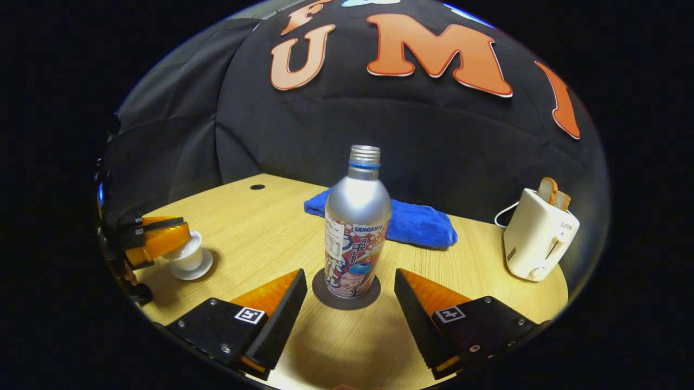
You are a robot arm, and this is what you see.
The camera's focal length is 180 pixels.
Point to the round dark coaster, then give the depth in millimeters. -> (347, 303), 146 mm
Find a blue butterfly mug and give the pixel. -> I don't see the blue butterfly mug anywhere in the frame.
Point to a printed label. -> (356, 222)
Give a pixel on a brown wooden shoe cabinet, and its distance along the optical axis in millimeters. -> I don't see the brown wooden shoe cabinet anywhere in the frame.
